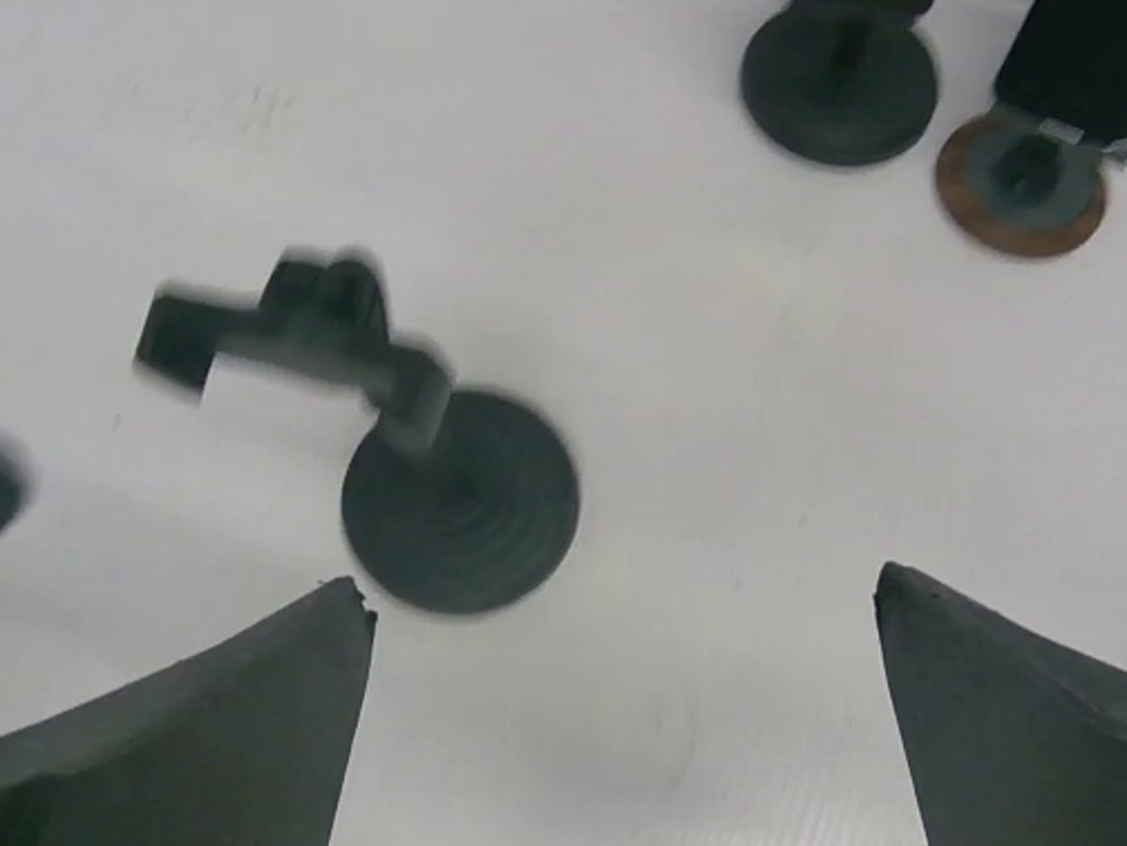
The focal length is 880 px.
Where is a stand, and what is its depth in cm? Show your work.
Pixel: (839, 86)
Edges: (743, 61), (931, 112)
Apparent size = sqrt((931 - 743)**2 + (112 - 61)**2) = 195 px
Actual size ~ 10.8 cm
Depth = focal length * actual size / apparent size = 880 * 10.8 / 195 = 48.7 cm
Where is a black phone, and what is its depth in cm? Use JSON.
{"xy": [1123, 12], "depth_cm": 37.7}
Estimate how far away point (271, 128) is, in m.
0.487
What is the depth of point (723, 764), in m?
0.383
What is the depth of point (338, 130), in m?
0.487
